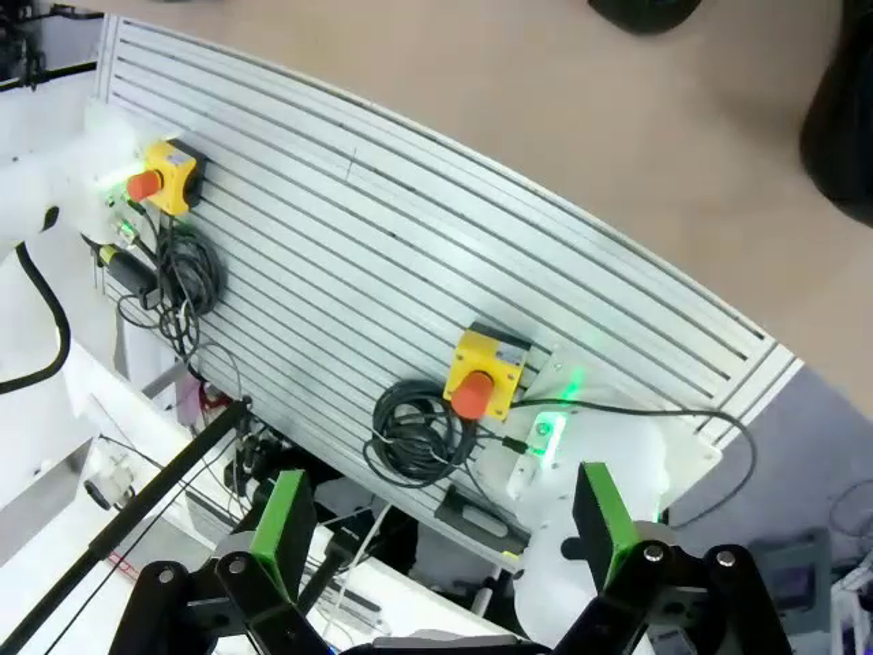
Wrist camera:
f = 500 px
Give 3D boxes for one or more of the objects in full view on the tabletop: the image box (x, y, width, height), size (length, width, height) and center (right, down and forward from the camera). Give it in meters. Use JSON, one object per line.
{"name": "yellow emergency stop box", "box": [443, 322, 89, 98], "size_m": [0.072, 0.072, 0.060], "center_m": [0.057, 0.040, 0.534]}
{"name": "yellow emergency stop box", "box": [145, 141, 61, 75], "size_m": [0.078, 0.072, 0.053], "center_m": [-0.342, -0.197, 0.560]}

